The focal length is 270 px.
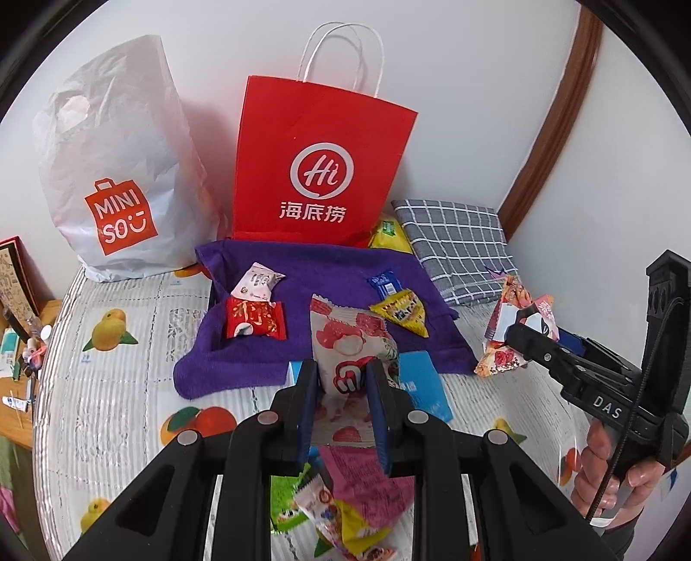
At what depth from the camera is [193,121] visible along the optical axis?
0.29m

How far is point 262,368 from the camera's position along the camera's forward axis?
9.62 inches

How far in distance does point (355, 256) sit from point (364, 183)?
0.12 m

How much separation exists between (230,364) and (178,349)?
0.276ft

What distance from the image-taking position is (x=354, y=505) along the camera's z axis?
15.8 centimetres

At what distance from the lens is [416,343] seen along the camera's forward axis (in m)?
0.36

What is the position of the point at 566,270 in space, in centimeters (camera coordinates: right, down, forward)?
(58.7, -7.7, 50.4)

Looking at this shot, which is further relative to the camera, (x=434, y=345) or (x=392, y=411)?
(x=434, y=345)

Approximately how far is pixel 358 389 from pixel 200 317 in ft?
0.87

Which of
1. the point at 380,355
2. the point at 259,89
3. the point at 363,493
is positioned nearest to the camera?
the point at 380,355

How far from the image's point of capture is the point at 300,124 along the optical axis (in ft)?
0.86

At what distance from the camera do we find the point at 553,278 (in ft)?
1.77

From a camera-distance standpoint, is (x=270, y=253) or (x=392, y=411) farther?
(x=270, y=253)

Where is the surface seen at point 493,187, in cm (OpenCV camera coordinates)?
(39.9, -29.4, 56.5)

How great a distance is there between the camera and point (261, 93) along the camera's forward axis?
8.63 inches

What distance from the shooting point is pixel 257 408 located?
247 mm

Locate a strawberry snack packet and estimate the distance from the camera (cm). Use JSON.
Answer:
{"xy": [346, 345], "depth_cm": 11.9}

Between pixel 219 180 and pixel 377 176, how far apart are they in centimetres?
25.9
